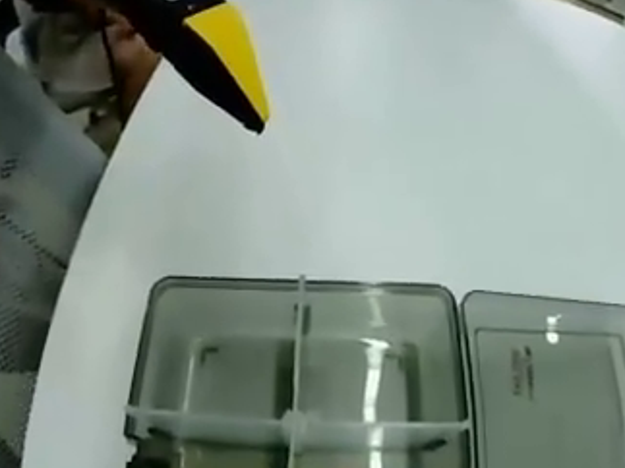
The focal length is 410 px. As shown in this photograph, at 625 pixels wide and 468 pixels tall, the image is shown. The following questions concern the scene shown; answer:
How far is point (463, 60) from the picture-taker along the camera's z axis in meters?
0.36

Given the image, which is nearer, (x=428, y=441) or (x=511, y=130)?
(x=428, y=441)

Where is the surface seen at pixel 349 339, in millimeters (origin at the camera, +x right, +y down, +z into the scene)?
(17, 48, 183)

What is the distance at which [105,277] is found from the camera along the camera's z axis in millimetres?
207

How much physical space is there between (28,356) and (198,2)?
206 mm

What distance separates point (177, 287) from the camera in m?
0.15

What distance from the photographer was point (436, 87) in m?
0.32

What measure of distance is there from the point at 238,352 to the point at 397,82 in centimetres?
25.4

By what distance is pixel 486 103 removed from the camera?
1.021 feet

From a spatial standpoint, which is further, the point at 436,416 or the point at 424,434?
the point at 436,416

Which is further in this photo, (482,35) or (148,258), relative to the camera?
(482,35)

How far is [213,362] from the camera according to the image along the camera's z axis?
177 millimetres

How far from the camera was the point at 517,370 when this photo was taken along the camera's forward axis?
14.9 cm

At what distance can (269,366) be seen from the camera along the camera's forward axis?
6.94 inches

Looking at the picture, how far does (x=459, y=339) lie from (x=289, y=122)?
7.72 inches

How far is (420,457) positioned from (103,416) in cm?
14.7

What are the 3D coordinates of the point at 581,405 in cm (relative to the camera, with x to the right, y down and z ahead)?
(12.1, 6.9, 14.1)
